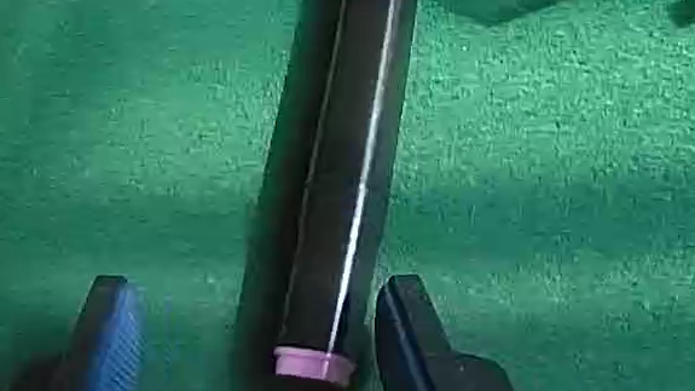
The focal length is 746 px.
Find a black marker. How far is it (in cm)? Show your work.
Position in the image: (361, 74)
Edges: (326, 86), (402, 101)
Span in the image = sqrt((402 - 326)**2 + (101 - 86)**2) = 77 px
True span ~ 1.6 cm
Depth = focal length * true span / span in the image = 746 * 1.6 / 77 = 15.5 cm
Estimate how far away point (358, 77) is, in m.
0.152
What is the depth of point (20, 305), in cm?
17.3
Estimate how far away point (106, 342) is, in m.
0.101
